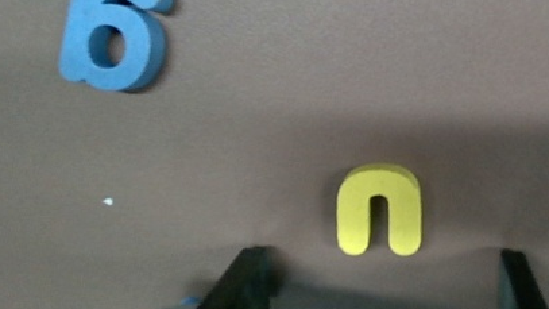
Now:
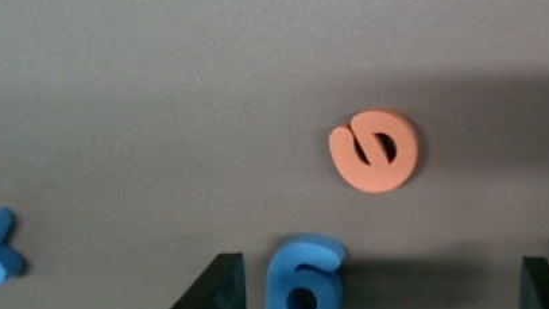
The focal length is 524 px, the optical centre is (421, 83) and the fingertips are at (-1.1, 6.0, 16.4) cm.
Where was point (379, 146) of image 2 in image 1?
out of view
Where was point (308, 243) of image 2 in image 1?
out of view
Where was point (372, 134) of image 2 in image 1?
out of view
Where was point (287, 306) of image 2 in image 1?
[89, 48]
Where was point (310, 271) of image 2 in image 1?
[122, 7]
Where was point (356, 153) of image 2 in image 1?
out of view
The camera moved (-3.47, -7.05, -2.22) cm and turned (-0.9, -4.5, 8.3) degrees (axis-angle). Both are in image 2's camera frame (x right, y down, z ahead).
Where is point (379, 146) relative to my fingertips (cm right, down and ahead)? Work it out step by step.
Match in image 1: out of view, so can't triangulate
Depth by eye: about 15.6 cm
Right of the camera = (x - centre x) * depth / focal length = (379 - 421) * 15.6 / 524 = -1.3 cm
Down from the camera = (y - centre y) * depth / focal length = (146 - 83) * 15.6 / 524 = 1.9 cm
Offset = (right, down, depth) - fingertips = (-1.3, 1.9, 15.6) - (-1.1, 6.0, 16.4) = (-0.2, -4.1, -0.8) cm
Would closing now pinch that exact spot? no
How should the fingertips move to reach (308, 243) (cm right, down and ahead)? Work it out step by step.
Match in image 1: out of view, so can't triangulate
Depth by eye: about 16.3 cm
Right of the camera = (x - centre x) * depth / focal length = (308 - 421) * 16.3 / 524 = -3.5 cm
Down from the camera = (y - centre y) * depth / focal length = (243 - 83) * 16.3 / 524 = 5.0 cm
Offset = (right, down, depth) - fingertips = (-3.5, 5.0, 16.3) - (-1.1, 6.0, 16.4) = (-2.4, -1.0, -0.1) cm
Would closing now pinch that exact spot? maybe
